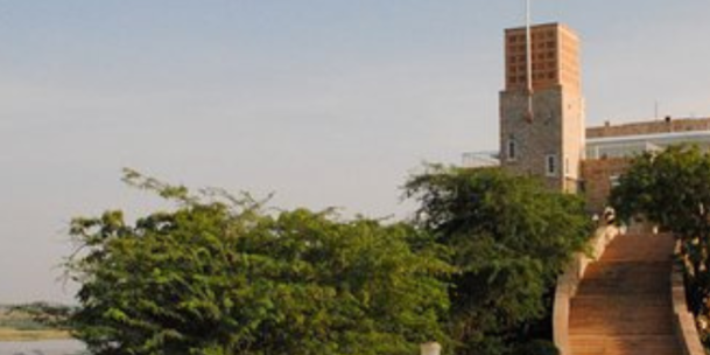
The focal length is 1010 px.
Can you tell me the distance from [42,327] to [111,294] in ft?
7.91

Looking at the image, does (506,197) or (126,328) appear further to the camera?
(506,197)

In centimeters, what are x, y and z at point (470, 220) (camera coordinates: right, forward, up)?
(325, 2835, -120)

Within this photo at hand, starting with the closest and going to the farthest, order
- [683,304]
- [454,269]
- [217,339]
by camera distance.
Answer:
[217,339]
[454,269]
[683,304]

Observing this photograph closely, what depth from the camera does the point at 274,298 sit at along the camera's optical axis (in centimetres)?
1776

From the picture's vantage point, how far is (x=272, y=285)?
1789cm

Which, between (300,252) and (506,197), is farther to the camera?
(506,197)

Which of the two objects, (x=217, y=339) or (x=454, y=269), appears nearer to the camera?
(x=217, y=339)

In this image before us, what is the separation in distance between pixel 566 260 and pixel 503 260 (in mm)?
4020

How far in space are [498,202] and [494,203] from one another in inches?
6.2

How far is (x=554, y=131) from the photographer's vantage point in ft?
132

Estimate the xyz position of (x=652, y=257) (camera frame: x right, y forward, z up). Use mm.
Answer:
(10134, 34004, -2723)

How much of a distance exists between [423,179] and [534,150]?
12573 mm

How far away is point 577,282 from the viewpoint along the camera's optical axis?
31232 millimetres

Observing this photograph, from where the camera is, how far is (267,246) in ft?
65.5

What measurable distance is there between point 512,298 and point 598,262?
8972mm

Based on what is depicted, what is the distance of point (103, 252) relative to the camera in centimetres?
1871

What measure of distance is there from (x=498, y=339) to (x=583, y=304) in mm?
4536

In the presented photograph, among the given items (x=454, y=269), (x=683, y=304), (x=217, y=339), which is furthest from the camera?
(x=683, y=304)

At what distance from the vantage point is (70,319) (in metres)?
18.3

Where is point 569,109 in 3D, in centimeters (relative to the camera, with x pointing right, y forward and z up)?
(875, 4091, 278)

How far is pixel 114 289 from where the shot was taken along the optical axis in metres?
17.8

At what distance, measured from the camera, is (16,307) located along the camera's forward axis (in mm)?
19624
